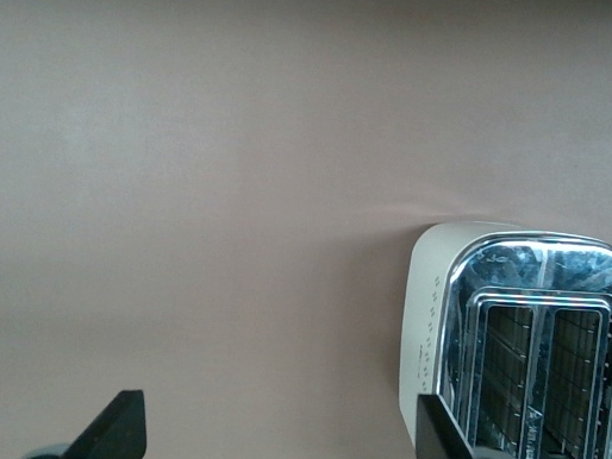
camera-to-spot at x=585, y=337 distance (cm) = 36.4
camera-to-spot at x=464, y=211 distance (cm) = 52.4
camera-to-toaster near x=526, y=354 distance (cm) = 35.8
